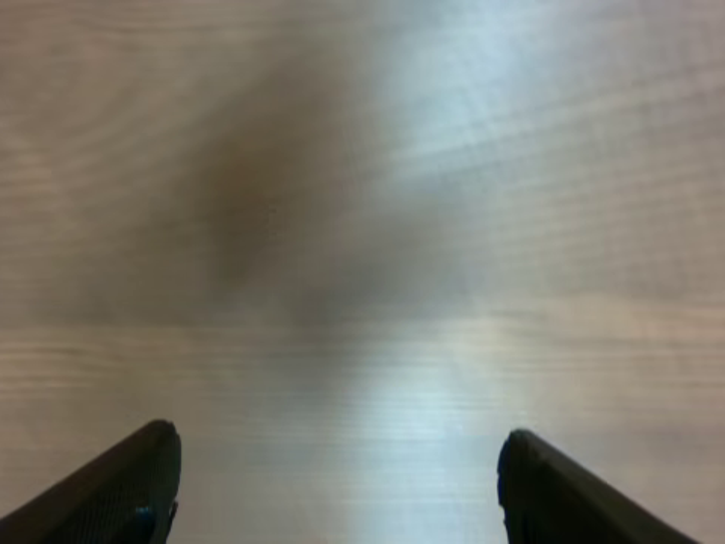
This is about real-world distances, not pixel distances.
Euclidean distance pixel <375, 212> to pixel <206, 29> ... 0.098 m
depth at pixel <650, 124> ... 0.200 m
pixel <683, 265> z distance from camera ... 0.218 m
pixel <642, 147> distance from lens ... 0.202 m
